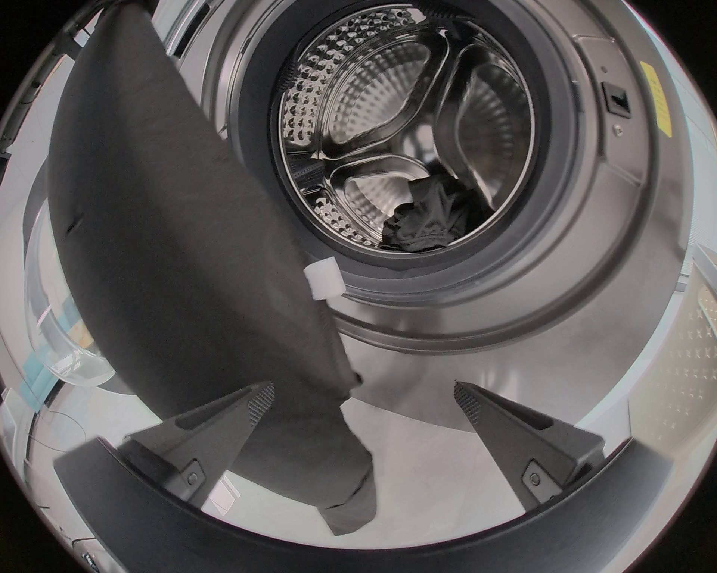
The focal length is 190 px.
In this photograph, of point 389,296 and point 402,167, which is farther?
point 402,167

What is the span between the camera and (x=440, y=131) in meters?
0.282

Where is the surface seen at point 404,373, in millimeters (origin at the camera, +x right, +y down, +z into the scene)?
(62, 120, 247)

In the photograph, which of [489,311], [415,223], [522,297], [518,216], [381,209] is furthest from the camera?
[381,209]

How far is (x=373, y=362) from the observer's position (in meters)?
0.265

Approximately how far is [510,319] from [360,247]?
0.199m

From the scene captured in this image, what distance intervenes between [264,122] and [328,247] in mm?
189

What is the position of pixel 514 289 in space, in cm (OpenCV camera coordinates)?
(12.2, 0.3, 12.7)

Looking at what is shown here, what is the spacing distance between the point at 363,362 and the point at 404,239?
0.610 feet

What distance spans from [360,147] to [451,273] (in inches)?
15.20

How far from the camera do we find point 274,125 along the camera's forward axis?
0.201 metres

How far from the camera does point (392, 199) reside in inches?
16.70

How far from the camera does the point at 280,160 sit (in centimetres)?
23.3

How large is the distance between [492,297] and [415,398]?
216 mm

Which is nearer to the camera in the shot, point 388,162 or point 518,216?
point 518,216

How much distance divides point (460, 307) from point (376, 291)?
3.24 inches

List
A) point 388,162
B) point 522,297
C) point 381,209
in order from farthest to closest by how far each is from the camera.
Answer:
point 381,209
point 388,162
point 522,297

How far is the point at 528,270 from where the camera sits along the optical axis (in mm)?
114

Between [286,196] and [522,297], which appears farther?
[286,196]

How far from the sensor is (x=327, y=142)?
1.359 feet

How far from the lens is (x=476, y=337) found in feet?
0.546

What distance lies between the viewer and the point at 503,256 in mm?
120

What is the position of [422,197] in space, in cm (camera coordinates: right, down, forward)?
(9.1, -12.7, 25.7)
